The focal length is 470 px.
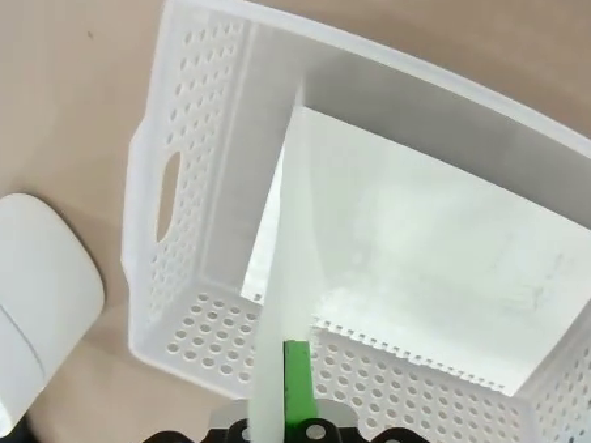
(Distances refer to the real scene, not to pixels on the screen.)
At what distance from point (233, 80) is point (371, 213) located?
0.108 m

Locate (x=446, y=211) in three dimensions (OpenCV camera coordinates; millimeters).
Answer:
(84, -7, 259)

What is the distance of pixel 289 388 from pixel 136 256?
144 mm

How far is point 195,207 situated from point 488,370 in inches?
8.86

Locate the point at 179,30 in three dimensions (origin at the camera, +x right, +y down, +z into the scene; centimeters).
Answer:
(-4.7, -7.7, 17.7)

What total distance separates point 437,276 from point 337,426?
18.9cm

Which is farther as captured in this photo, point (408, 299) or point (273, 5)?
point (408, 299)

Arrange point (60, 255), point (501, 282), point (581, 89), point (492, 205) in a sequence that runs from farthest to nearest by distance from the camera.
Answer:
point (60, 255), point (501, 282), point (492, 205), point (581, 89)

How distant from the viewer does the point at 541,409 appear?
0.935ft

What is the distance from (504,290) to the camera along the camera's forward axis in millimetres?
273

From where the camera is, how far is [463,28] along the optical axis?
213 mm

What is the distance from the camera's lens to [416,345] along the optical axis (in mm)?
309

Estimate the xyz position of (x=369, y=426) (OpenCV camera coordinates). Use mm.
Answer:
(44, 125, 270)

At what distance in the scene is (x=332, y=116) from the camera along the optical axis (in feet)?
0.822

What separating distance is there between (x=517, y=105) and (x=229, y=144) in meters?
0.165

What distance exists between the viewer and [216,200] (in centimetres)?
29.0

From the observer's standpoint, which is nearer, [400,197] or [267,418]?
[267,418]

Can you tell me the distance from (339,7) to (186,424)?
1.275 feet

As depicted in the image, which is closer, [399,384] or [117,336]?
[399,384]

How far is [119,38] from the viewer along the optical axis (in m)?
0.259

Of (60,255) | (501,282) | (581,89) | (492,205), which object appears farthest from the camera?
(60,255)

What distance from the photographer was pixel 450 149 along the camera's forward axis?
242mm

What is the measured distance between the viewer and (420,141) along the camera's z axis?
9.63 inches
